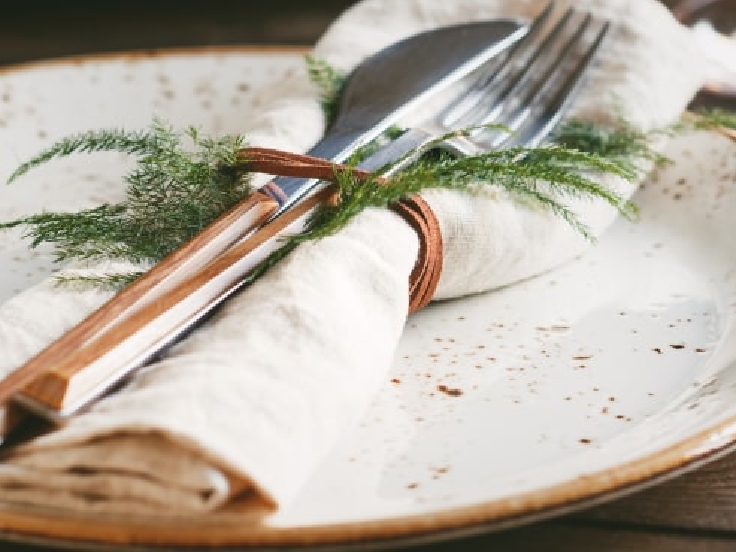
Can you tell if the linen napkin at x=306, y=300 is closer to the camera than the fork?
yes
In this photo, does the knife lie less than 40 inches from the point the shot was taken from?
yes
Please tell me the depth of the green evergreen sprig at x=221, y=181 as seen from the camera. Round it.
21 inches
